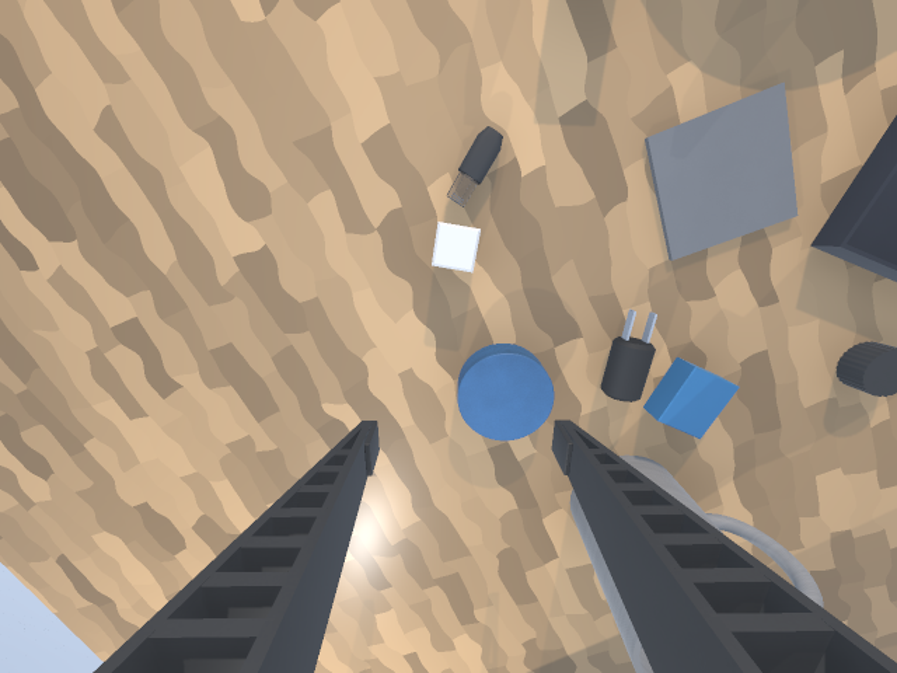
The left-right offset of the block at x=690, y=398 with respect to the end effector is 5.6 inches right.
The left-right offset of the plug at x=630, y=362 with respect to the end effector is 4.0 inches right.
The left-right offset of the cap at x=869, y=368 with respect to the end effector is 9.8 inches right.
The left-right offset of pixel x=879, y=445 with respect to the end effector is 11.6 inches right.
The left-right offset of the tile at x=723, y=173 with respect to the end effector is 5.8 inches right.
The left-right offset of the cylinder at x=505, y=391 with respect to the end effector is 1.1 inches right.
